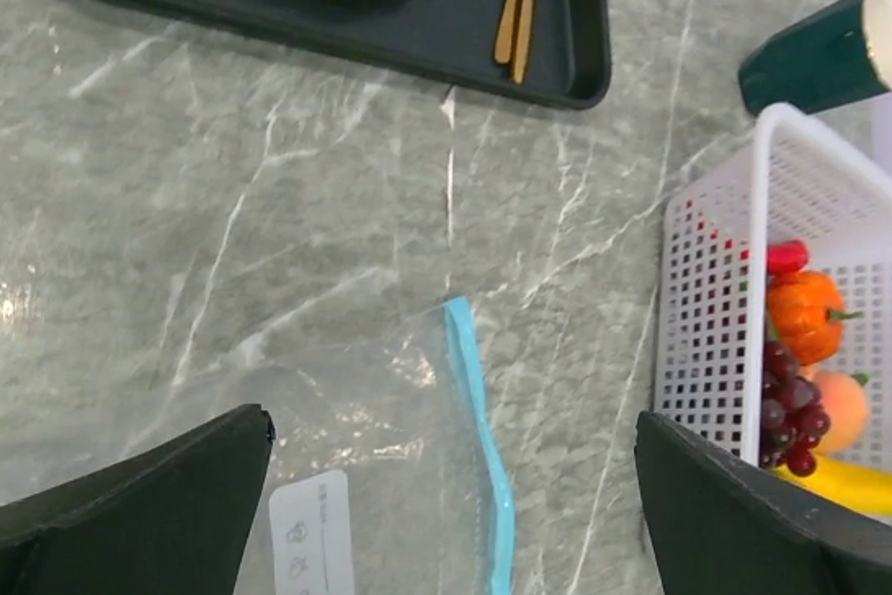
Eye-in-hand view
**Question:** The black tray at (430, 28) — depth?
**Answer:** About 377 millimetres.

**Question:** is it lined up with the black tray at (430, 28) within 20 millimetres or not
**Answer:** Nope.

